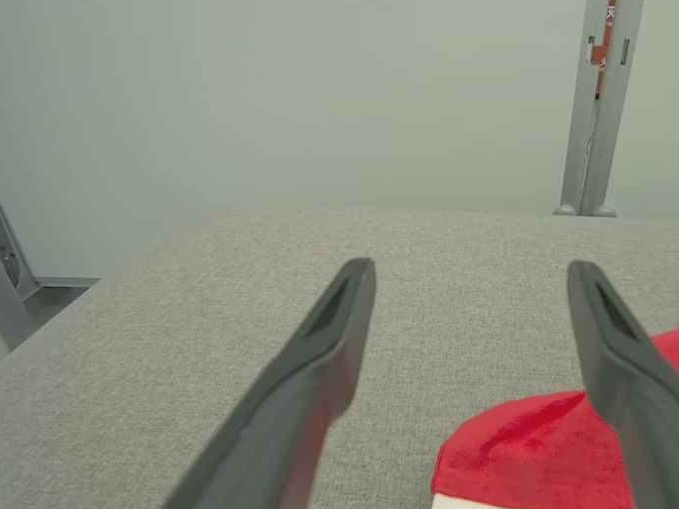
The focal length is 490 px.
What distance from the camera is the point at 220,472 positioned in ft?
0.22

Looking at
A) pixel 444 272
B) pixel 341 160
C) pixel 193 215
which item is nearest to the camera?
pixel 444 272

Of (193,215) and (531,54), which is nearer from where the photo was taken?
(531,54)

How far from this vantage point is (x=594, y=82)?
0.64 metres

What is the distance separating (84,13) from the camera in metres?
0.77

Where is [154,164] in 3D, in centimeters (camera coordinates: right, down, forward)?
(-29.1, -14.6, 86.7)

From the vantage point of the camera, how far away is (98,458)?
0.27 metres

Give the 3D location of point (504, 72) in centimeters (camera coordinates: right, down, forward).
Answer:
(23.6, -26.6, 66.7)

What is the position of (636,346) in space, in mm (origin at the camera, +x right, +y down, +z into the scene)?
(49, 15, 72)

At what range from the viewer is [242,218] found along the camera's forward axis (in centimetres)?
49.9

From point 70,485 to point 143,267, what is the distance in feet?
0.72

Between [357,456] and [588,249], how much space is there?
253 mm

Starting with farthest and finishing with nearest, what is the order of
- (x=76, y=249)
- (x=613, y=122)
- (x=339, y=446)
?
(x=76, y=249)
(x=613, y=122)
(x=339, y=446)

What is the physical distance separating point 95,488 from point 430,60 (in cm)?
63.1

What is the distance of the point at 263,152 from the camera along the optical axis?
0.82m

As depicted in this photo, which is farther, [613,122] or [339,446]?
[613,122]

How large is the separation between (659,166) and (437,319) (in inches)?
23.45

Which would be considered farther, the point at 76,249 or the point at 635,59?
the point at 76,249

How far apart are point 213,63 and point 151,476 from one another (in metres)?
0.65

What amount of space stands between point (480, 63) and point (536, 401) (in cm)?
59.0

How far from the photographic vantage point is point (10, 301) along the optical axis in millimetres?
791

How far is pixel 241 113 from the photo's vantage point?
2.593 ft

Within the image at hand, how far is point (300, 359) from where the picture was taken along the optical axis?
81 millimetres
